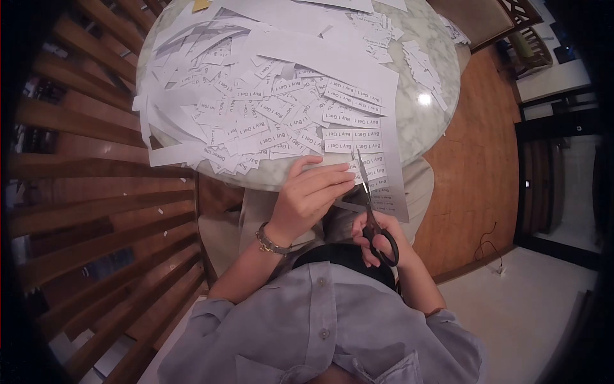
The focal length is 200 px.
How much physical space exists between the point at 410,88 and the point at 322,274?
0.31 meters

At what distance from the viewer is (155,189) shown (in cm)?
95.0

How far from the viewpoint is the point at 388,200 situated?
286mm

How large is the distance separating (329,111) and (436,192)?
1.10 metres

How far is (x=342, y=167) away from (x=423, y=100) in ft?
0.61

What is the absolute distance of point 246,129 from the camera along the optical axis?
0.776 feet

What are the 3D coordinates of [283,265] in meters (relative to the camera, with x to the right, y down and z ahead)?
(-0.046, 0.140, 0.345)

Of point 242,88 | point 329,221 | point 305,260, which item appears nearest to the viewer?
point 242,88

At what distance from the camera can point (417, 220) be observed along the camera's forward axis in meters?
0.37

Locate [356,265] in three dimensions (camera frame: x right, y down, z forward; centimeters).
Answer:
(8.0, 12.6, 30.6)

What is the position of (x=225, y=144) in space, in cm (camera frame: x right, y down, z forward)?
(-10.7, -5.9, 23.4)

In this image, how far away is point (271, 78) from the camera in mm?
232

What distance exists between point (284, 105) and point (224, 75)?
10.5cm

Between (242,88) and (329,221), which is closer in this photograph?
(242,88)

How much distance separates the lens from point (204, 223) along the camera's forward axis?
48.0cm

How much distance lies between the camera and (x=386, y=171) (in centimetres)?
25.0

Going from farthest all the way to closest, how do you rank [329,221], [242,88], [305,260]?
[329,221]
[305,260]
[242,88]

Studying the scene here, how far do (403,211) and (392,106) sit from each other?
0.538 ft

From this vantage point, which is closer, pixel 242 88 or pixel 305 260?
pixel 242 88

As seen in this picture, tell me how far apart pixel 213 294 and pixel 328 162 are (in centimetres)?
27.1

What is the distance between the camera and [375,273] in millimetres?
302

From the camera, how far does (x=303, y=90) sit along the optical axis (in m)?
0.24

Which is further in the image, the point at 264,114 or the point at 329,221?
the point at 329,221
